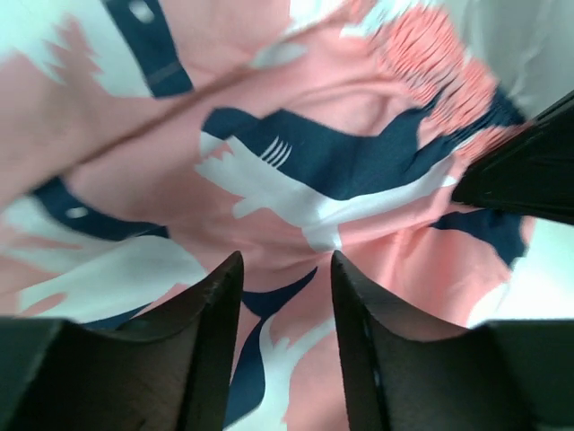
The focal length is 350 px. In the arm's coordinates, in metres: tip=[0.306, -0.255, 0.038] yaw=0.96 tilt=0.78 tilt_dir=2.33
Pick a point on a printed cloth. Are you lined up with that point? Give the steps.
Printed cloth: pixel (180, 134)
Spot straight below the gripper: (276, 254)
Offset right in the image ≈ -0.041 m
Offset up in the image ≈ 0.055 m
Image right, in the arm's axes = (cos(yaw), sin(yaw)) = (cos(0.96), sin(0.96)) = (0.574, 0.819)
Image up, in the arm's axes = (-sin(yaw), cos(yaw)) = (-0.819, 0.574)
Move = offset right × image right + offset up × image up = -0.041 × (0.574, 0.819) + 0.055 × (-0.819, 0.574) = (-0.069, -0.002) m
Goal = tip + move = (0.306, -0.255) + (-0.069, -0.002) = (0.237, -0.257) m
Length of the move = √((-0.069)² + (-0.002)²) = 0.069 m
Lined up (within 0.02 m)? 0.069 ≥ 0.02, so no
